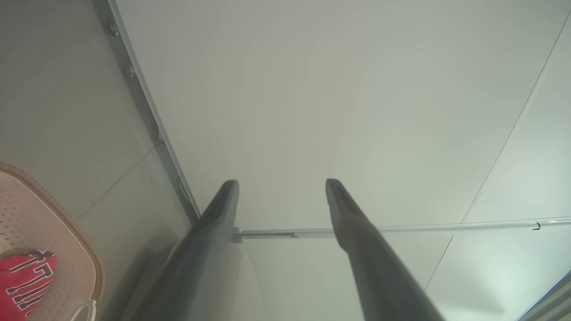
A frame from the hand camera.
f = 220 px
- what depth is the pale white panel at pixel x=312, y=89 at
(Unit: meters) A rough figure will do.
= 0.61
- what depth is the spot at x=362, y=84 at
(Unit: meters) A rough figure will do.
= 0.59
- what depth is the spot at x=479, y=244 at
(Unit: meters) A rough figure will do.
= 0.92
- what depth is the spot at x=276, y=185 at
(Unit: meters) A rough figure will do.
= 0.83
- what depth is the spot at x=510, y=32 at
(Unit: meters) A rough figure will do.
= 0.48
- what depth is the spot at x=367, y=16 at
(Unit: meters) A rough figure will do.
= 0.50
